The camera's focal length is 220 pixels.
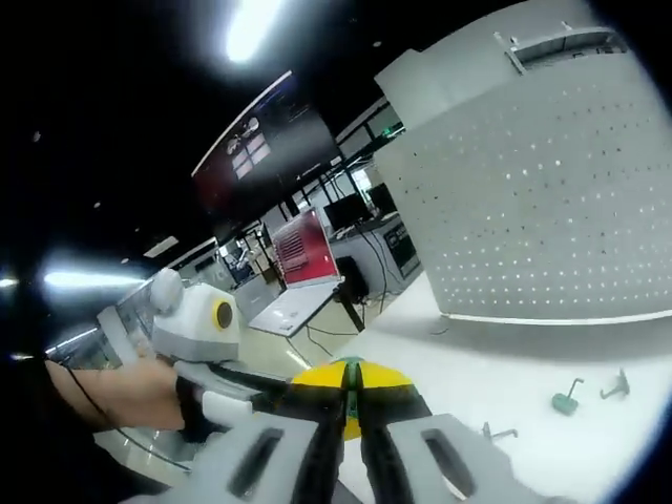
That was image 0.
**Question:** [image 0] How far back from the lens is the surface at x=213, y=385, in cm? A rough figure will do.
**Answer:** 10 centimeters

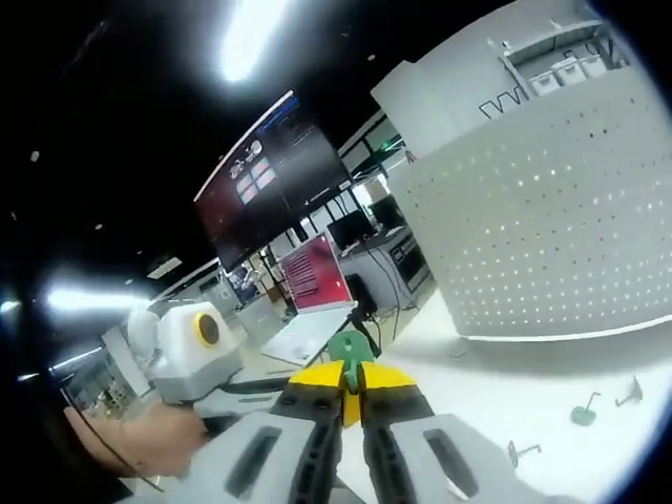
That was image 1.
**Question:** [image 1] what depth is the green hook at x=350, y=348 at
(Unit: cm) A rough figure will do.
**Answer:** 13 centimeters

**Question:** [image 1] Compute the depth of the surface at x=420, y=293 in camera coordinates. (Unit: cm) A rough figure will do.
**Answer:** 254 centimeters

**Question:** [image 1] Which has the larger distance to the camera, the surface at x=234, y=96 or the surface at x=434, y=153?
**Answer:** The surface at x=234, y=96

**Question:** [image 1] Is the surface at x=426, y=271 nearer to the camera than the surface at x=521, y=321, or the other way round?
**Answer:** The surface at x=521, y=321

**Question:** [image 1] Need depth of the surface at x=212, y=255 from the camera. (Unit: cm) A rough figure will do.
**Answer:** 469 centimeters

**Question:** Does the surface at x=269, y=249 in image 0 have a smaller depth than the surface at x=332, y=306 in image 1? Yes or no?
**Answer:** No

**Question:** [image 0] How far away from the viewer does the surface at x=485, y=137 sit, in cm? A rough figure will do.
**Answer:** 22 centimeters

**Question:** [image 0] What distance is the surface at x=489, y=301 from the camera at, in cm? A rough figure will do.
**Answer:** 34 centimeters

